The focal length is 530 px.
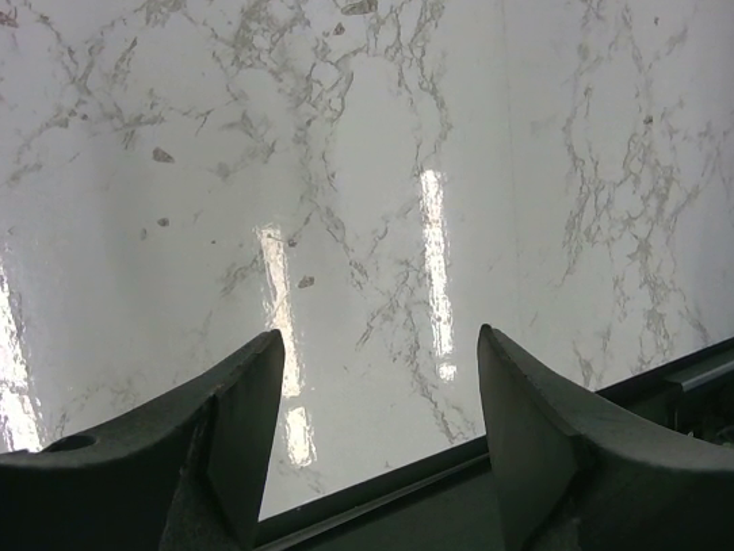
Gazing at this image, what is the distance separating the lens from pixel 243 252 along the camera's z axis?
0.979ft

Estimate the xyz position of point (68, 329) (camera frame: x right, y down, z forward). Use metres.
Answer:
(-0.146, 0.027, 0.263)

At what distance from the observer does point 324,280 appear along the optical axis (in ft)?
1.060

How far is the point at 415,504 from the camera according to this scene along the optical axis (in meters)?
0.370

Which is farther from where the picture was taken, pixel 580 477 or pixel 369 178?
pixel 369 178

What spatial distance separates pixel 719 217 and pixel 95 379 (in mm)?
559

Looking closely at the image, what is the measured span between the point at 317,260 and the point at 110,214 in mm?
114

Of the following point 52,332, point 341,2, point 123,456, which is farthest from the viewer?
point 341,2

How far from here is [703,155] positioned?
0.492m

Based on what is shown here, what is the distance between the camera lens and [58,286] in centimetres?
25.8

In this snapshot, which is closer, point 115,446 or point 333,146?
point 115,446

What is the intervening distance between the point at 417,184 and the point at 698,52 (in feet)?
1.091

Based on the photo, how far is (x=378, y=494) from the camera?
359 mm

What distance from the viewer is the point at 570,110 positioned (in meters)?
0.405

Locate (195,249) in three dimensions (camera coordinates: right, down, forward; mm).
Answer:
(-91, -14, 286)

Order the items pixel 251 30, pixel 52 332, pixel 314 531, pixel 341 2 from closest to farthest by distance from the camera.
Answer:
pixel 52 332
pixel 251 30
pixel 341 2
pixel 314 531

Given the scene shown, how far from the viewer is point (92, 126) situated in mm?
259

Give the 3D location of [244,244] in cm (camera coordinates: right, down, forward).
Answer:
(-6.8, -1.7, 29.8)

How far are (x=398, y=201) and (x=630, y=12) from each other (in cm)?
27.2

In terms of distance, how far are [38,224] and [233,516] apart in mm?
211

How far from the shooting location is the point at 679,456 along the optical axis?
6.3cm

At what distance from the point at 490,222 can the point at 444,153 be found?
62 millimetres
